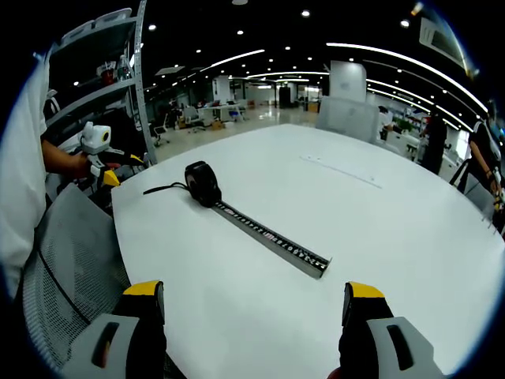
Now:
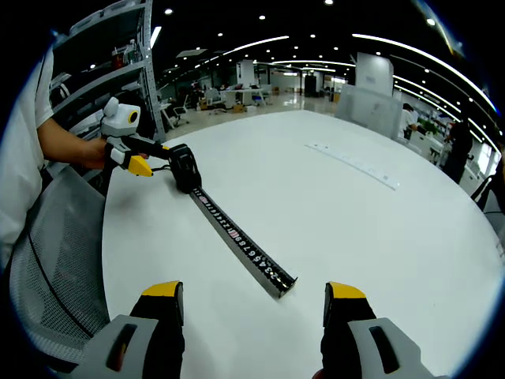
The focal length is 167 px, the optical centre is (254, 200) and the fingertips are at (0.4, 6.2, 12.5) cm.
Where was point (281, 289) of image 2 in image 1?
[320, 270]
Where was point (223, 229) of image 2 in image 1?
[259, 234]
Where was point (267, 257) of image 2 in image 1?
[303, 249]
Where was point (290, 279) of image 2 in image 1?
[326, 261]
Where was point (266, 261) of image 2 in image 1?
[303, 252]
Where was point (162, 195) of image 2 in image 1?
[180, 210]
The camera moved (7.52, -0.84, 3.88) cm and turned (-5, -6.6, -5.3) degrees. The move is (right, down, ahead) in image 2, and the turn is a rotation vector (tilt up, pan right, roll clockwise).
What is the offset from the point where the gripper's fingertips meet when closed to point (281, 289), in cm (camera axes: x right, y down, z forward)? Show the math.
Match in image 1: (320, 270)
Lens distortion: too large to triangulate
Estimated depth ≈ 15.7 cm
Right of the camera ≈ 2.8 cm
Down from the camera ≈ 9.3 cm
Offset = (right, down, depth) - fingertips = (2.8, 9.3, 15.7) - (0.4, 6.2, 12.5) = (2.4, 3.1, 3.2) cm
Between the fingers? no
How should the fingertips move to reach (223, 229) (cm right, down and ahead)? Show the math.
Match in image 1: (259, 234)
Lens distortion: small
Corrected for the turn = (259, 234) rotated by (5, 6.6, 5.3) degrees = (276, 220)
Parallax in x = 276 - 223 = 53 px
Pixels from centre = 276 - 254 = 22 px
Depth = (focal length · move right - pixels from centre · move ahead) / parallax = (167 · 7.52 - 22 · 3.88) / 53 = (1255.84 - 85.36) / 53 = 1170.48 / 53 = 22.1 cm
Right of the camera = (x - centre x) · depth / focal length = (223 - 254) · 22.1 / 167 = -4.1 cm
Down from the camera = (y - centre y) · depth / focal length = (229 - 200) · 22.1 / 167 = 3.8 cm
Offset = (right, down, depth) - fingertips = (-4.1, 3.8, 22.1) - (0.4, 6.2, 12.5) = (-4.5, -2.4, 9.6) cm
Between the fingers? no
